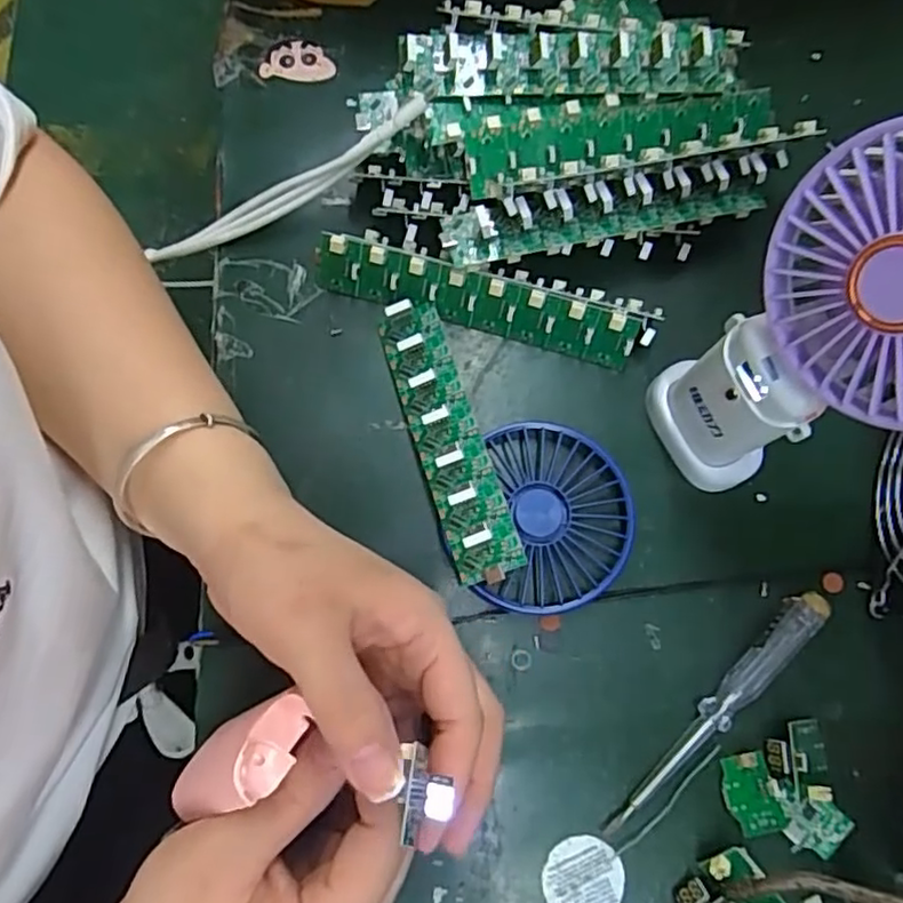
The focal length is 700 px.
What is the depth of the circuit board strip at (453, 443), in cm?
32.9
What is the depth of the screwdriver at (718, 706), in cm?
30.7
